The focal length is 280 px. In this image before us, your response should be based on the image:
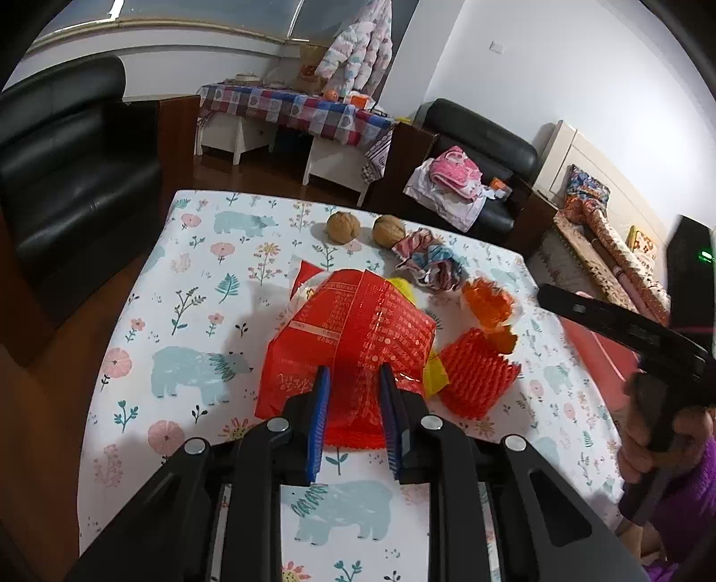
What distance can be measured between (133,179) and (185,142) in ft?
0.738

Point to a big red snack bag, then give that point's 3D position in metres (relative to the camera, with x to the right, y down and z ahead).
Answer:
[354,340], at (-0.001, 0.017, 0.123)

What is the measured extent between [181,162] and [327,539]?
40.86 inches

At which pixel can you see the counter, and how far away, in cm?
(188, 314), 17.0 cm

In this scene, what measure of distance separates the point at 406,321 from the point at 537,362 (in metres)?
0.225

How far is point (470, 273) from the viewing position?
33.4cm

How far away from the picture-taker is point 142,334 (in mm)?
141

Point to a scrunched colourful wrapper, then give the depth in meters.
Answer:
[430, 264], 0.252 meters

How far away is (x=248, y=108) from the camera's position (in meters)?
1.214

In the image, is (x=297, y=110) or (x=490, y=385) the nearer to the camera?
(x=490, y=385)

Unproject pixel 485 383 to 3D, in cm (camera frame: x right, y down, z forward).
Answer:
(10.0, 6.1, 18.9)

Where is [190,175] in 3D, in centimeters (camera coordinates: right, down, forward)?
(-60.0, -46.7, 79.6)

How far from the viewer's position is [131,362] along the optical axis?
12.6 centimetres

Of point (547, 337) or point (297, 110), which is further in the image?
point (297, 110)

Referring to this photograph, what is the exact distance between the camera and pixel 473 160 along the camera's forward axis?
1404mm

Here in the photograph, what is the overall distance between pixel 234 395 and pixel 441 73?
2123 mm

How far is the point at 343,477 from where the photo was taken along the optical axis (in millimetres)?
132

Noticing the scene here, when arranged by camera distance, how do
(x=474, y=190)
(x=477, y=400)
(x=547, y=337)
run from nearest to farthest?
1. (x=477, y=400)
2. (x=547, y=337)
3. (x=474, y=190)

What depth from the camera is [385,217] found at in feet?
0.955

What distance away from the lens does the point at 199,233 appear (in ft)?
0.758
